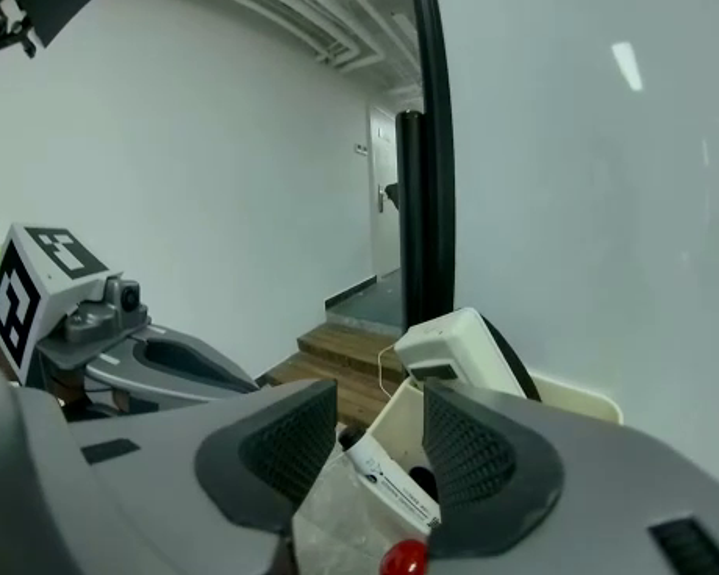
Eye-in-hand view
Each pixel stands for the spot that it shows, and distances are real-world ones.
line length the point at x=339, y=63 to the point at x=255, y=263: 6.3 feet
the point at x=574, y=291 z distance from camera: 0.3 feet
the point at x=346, y=424 camera range: 4.0 feet
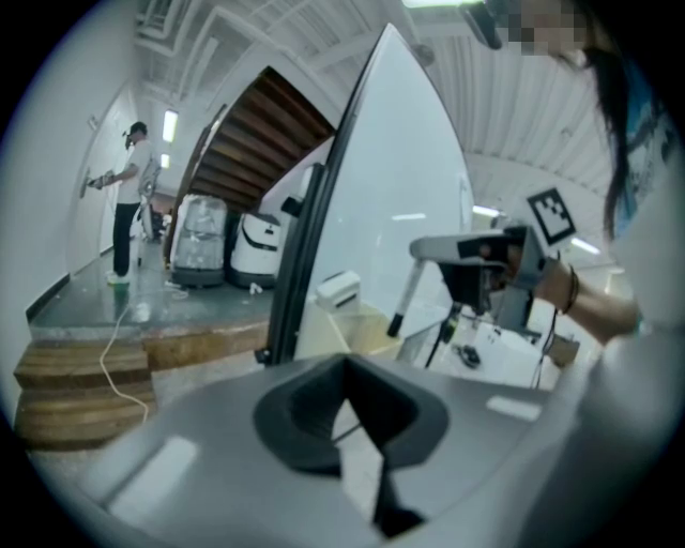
line length the point at x=259, y=222 to the point at x=394, y=290: 7.0 feet
the point at x=490, y=271 z distance from camera: 0.5 feet
the point at x=259, y=222 camera range: 6.3 feet
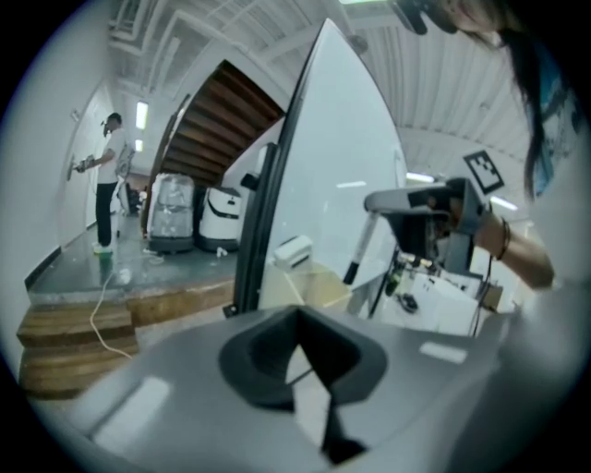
line length the point at x=194, y=142 to the point at x=333, y=329: 9.5 feet
the point at x=194, y=142 z distance from camera: 5.7 feet
the point at x=390, y=217 camera range: 0.6 feet
